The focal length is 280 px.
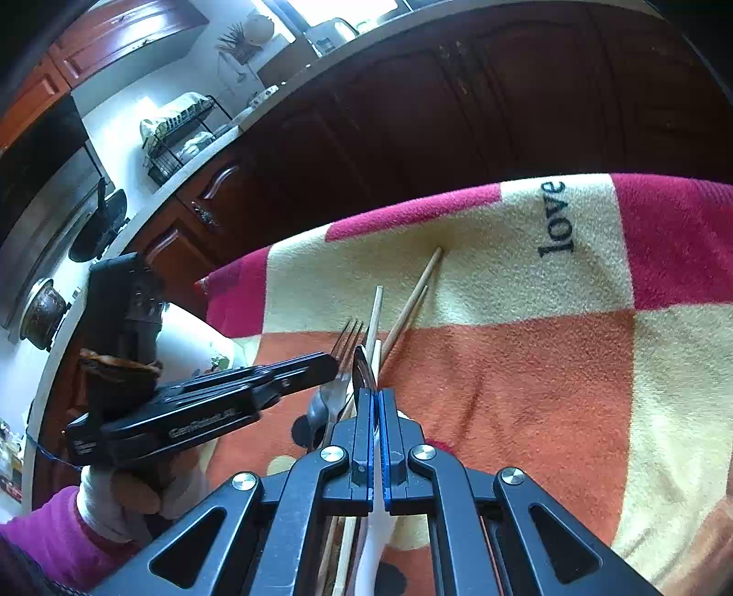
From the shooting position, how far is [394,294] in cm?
21.8

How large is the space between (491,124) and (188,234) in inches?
37.95

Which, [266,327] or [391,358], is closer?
[391,358]

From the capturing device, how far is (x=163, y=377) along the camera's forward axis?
0.219m

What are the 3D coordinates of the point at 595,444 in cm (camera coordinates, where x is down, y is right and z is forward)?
(6.2, 11.7, 10.2)

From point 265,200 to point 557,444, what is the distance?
1.141 m

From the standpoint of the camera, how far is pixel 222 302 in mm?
377

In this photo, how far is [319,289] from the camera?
261 mm

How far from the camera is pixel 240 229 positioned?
2.970ft

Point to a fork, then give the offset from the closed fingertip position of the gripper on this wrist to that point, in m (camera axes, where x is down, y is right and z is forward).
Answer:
[351, 336], offset (-0.028, -0.016, 0.101)

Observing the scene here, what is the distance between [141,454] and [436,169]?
37.30 inches

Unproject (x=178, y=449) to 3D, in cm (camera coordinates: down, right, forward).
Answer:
(5.3, -8.1, 9.3)

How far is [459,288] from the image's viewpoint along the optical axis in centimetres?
18.7

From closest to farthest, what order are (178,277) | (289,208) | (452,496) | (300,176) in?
(452,496), (178,277), (300,176), (289,208)

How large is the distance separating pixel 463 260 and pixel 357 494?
163 mm

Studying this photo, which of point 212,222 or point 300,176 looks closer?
point 212,222

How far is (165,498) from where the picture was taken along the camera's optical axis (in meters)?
0.116

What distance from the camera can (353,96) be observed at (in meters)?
0.631
